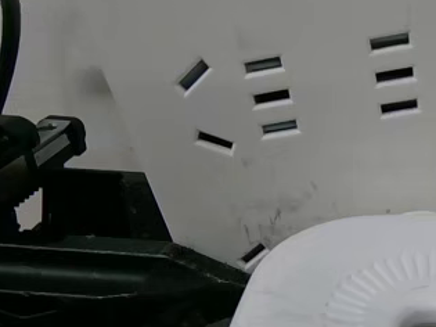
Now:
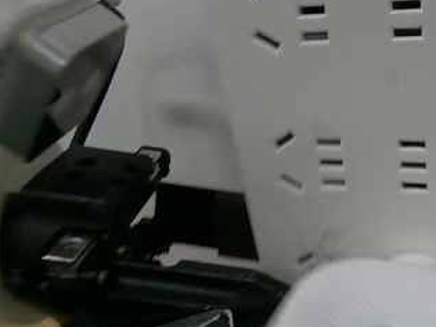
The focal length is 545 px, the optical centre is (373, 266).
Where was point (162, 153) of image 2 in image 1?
[72, 122]
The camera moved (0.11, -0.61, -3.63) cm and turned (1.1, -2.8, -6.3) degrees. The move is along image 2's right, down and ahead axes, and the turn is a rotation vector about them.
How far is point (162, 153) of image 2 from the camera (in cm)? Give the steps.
In image 1: (72, 122)
Lens distortion: too large to triangulate
Depth by eye ≈ 20.0 cm
